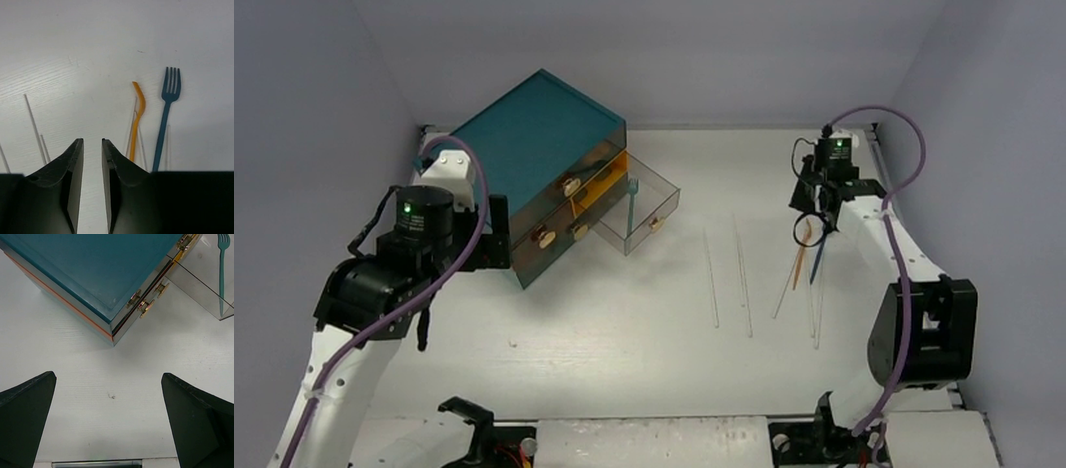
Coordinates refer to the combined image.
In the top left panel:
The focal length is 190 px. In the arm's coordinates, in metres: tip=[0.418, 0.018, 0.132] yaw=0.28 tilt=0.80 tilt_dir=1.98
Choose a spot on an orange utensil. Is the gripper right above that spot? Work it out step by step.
Orange utensil: pixel (137, 117)
Going straight down, the gripper lands at: (105, 125)
Offset right in the picture ≈ 0.046 m
Offset up in the picture ≈ 0.012 m
Picture right, in the arm's axes = (cos(yaw), sin(yaw)) = (cos(0.28), sin(0.28)) = (0.961, 0.276)
Picture up, in the arm's axes = (-sin(yaw), cos(yaw)) = (-0.276, 0.961)
Move = offset right × picture right + offset up × picture up = 0.046 × (0.961, 0.276) + 0.012 × (-0.276, 0.961) = (0.041, 0.024) m
Goal = tip + move = (0.418, 0.018) + (0.041, 0.024) = (0.459, 0.042) m
Length of the move = √(0.041² + 0.024²) = 0.048 m
Lined up (within 0.02 m)? 0.048 ≥ 0.02, so no
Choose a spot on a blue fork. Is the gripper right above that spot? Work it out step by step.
Blue fork: pixel (166, 107)
Going straight down, the gripper lands at: (105, 125)
Offset right in the picture ≈ 0.085 m
Offset up in the picture ≈ 0.025 m
Picture right, in the arm's axes = (cos(yaw), sin(yaw)) = (cos(0.28), sin(0.28)) = (0.961, 0.276)
Picture up, in the arm's axes = (-sin(yaw), cos(yaw)) = (-0.276, 0.961)
Move = offset right × picture right + offset up × picture up = 0.085 × (0.961, 0.276) + 0.025 × (-0.276, 0.961) = (0.075, 0.047) m
Goal = tip + move = (0.418, 0.018) + (0.075, 0.047) = (0.493, 0.065) m
Length of the move = √(0.075² + 0.047²) = 0.089 m
Lined up (within 0.02 m)? 0.089 ≥ 0.02, so no
